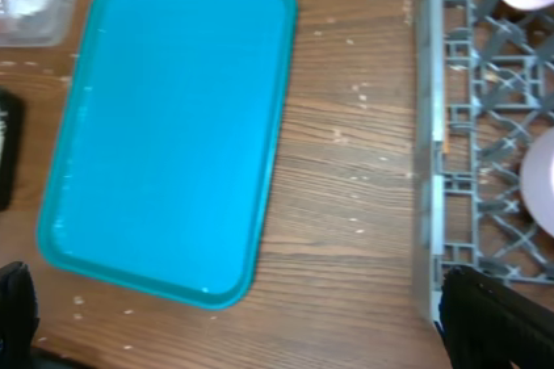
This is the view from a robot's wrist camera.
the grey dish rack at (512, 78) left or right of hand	Right
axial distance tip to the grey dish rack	337 mm
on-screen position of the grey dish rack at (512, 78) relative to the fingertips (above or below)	Above
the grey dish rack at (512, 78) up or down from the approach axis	Down
